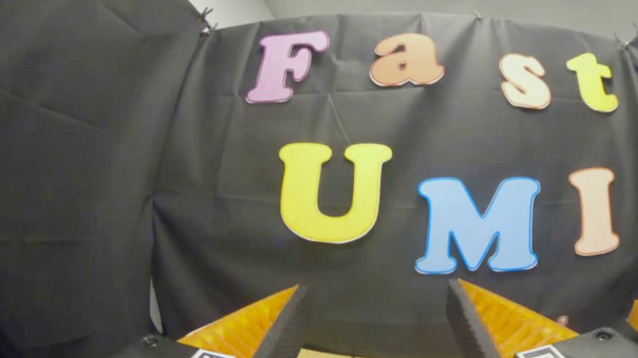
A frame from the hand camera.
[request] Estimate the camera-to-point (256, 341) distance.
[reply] 100mm
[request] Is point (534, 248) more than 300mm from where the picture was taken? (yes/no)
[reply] yes
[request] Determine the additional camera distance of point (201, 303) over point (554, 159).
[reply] 257mm
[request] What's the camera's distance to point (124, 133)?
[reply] 862mm
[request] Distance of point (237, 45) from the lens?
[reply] 1111mm
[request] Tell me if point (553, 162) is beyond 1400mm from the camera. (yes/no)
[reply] no
